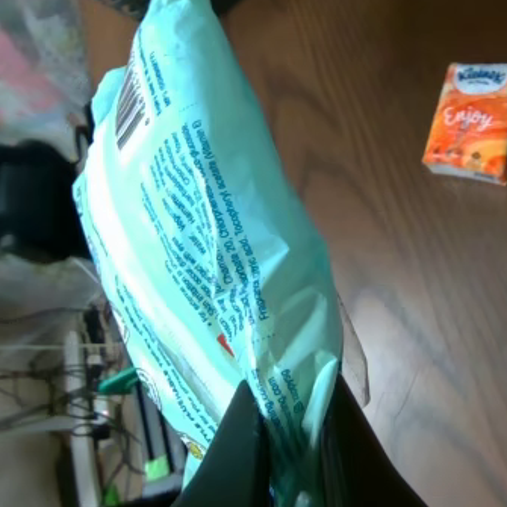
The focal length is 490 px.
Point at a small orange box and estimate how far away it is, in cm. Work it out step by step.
Position in the image: (488, 90)
Edge pixels: (464, 176), (496, 64)
Size in pixels = √((496 - 464)² + (176 - 64)²) = 116 px
Physical size ≈ 7.3 cm
Depth = focal length × physical size / size in pixels = 490 × 7.3 / 116 = 30.8 cm
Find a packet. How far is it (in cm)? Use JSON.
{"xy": [208, 248], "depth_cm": 8.9}
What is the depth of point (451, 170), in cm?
32.3
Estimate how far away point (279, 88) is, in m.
0.449
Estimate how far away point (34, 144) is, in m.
0.392
